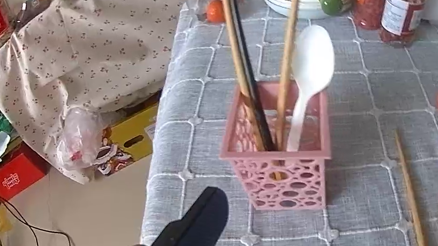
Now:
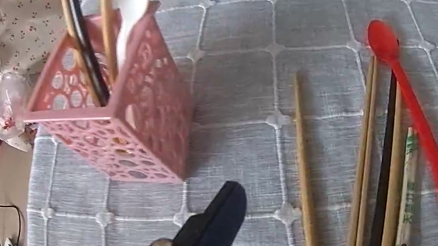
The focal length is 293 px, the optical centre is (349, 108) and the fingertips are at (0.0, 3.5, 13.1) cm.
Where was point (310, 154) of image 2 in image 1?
[414, 185]
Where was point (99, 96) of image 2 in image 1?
[264, 143]
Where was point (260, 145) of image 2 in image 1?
[379, 181]
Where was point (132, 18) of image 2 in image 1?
[310, 89]
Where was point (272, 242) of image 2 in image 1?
[395, 245]
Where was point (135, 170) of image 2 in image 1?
[290, 199]
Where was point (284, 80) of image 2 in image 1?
[387, 135]
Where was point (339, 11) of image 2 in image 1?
[415, 82]
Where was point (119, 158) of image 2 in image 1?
[286, 189]
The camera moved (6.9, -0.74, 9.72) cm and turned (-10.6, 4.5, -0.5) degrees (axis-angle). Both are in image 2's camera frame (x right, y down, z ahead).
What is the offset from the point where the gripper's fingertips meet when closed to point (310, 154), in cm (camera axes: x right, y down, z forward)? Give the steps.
In image 1: (414, 185)
Lens distortion: small
Without the rotation = (414, 185) rotated by (10.6, -4.5, 0.5) degrees = (388, 129)
Disparity in x = 388 - 310 = 78 px
Pixels from centre = 388 - 349 = 39 px
Depth = (focal length × move right - pixels from centre × move ahead) / disparity = (293 × 6.9 - 39 × 9.72) / 78 = (2021.7 - 379.08) / 78 = 1642.62 / 78 = 21.1 cm
Right of the camera = (x - centre x) × depth / focal length = (310 - 349) × 21.1 / 293 = -2.8 cm
Down from the camera = (y - centre y) × depth / focal length = (154 - 108) × 21.1 / 293 = 3.3 cm
From the fingertips = (right, down, depth) - fingertips = (-2.8, 3.3, 21.1) - (0.0, 3.5, 13.1) = (-2.8, -0.2, 8.0) cm
Between the fingers? no
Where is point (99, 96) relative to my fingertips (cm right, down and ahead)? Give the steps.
In image 1: (264, 143)
Lens distortion: too large to triangulate
Depth by eye ≈ 13.3 cm
Right of the camera ≈ -15.7 cm
Down from the camera ≈ -0.8 cm
From the fingertips = (right, down, depth) - fingertips = (-15.7, -0.8, 13.3) - (0.0, 3.5, 13.1) = (-15.7, -4.3, 0.2) cm
Between the fingers? no
